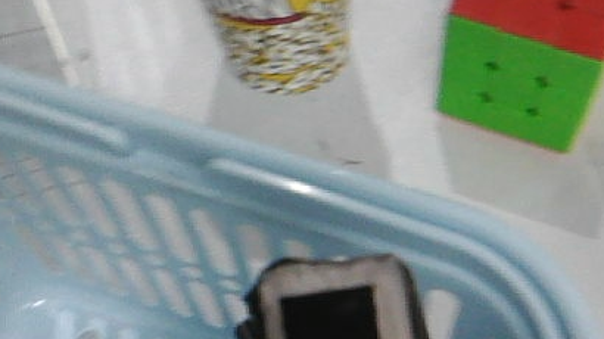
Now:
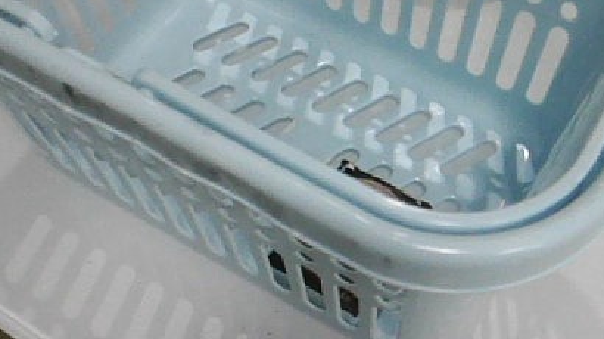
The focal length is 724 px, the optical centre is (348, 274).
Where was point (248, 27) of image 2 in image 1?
[97, 336]
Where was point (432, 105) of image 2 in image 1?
out of view
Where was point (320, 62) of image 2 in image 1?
out of view
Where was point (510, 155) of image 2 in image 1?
out of view
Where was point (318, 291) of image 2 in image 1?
out of view
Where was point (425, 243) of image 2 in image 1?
out of view
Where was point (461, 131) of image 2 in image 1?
out of view
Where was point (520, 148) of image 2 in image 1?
out of view
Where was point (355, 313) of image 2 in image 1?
out of view
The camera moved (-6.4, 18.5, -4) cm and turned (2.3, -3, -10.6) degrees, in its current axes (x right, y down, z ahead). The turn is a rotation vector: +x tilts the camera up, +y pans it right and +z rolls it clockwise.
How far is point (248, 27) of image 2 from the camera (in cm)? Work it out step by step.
In image 1: (97, 336)
Lens distortion: small
Corrected for the turn = (97, 336) rotated by (-2.3, 3, 10.6) degrees = (128, 321)
Parallax in y = 321 - 27 = 294 px
Pixels from centre = 321 - 274 = 47 px
Depth = (focal length × move down - pixels from centre × move ahead) / parallax = (724 × 18.5 - 47 × (-4)) / 294 = (13394 - (-188)) / 294 = 13582 / 294 = 46.2 cm
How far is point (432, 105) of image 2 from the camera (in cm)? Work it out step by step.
In image 1: out of view, so can't triangulate
Estimated depth ≈ 43.8 cm
